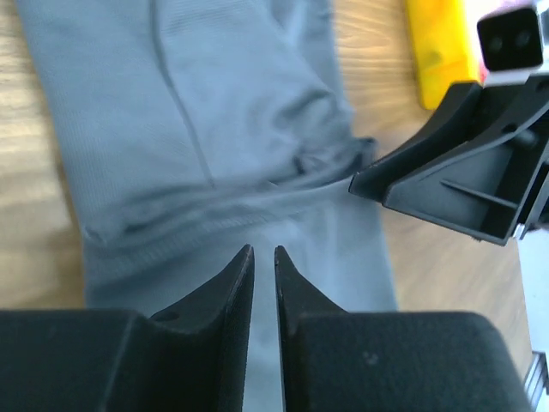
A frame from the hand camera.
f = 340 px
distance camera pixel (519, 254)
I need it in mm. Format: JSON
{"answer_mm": 620}
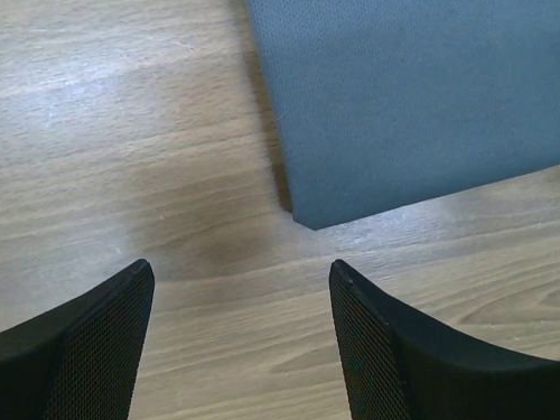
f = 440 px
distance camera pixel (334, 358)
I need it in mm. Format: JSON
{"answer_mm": 219}
